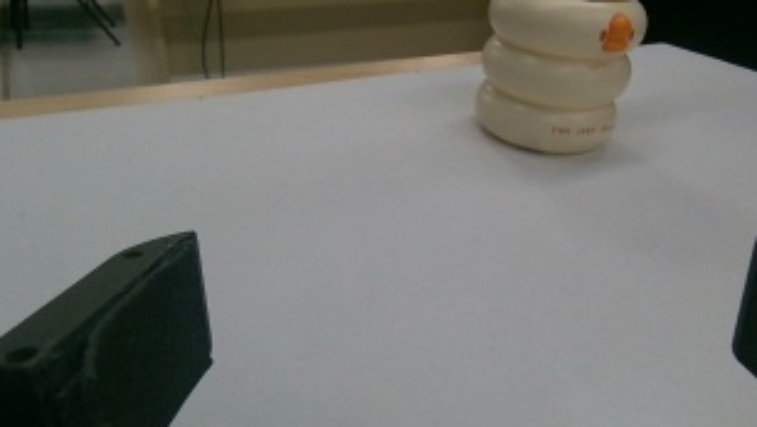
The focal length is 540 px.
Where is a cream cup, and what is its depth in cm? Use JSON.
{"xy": [558, 82], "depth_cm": 34.0}
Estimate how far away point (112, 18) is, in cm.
309.0
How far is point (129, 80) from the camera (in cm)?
240.7
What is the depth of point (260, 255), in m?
0.25
